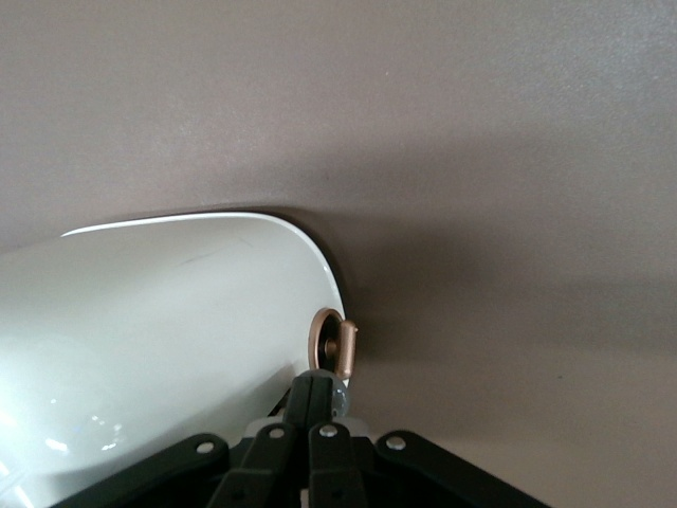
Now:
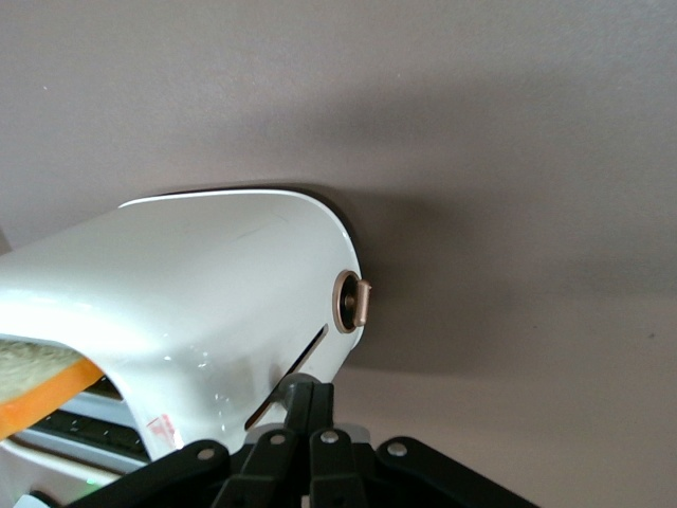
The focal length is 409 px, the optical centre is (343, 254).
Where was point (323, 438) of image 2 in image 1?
on the gripper
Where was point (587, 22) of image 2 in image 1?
[612, 3]
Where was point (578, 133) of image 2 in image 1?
[605, 136]
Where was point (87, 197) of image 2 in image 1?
[26, 229]
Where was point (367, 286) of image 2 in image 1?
[353, 328]
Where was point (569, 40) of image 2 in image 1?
[591, 25]
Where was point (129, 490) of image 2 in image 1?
on the gripper
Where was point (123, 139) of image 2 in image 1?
[70, 160]
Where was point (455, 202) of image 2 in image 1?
[458, 224]
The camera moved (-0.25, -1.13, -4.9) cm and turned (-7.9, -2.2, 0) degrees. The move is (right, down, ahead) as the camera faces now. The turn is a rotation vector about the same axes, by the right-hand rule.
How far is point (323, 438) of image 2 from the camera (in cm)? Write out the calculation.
Same point in image 1: it moves with the camera, so can't triangulate
Depth by eye ≈ 10.7 cm
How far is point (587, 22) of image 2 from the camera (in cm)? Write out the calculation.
Same point in image 1: (612, 3)
Lens distortion: small
Corrected for the turn = (612, 3) rotated by (7.9, 2.2, 0) degrees = (665, -91)
Disparity in y = -91 - 22 = -113 px
Pixels from centre = -91 - 254 = -345 px
Depth = (focal length × move down - pixels from centre × move ahead) / disparity = (409 × (-1.13) - (-345) × (-4.9)) / (-113) = (-462.17 - 1690.5) / (-113) = -2152.67 / (-113) = 19.1 cm
